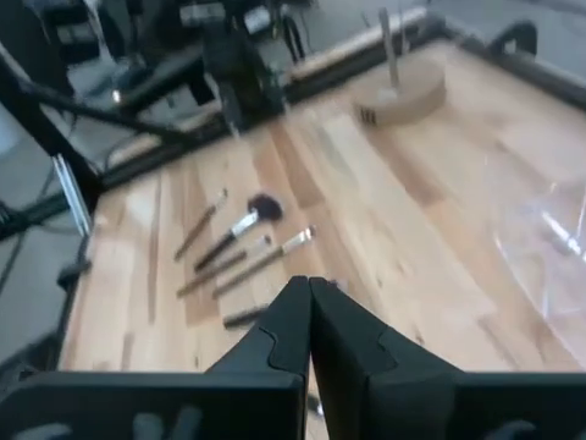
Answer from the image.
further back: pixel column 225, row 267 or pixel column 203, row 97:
pixel column 203, row 97
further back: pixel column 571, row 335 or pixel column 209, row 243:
pixel column 209, row 243
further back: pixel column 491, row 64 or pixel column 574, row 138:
pixel column 491, row 64
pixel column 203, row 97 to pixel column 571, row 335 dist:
91.6 cm
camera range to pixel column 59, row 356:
49.7 cm
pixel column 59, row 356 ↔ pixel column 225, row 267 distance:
24.8 cm
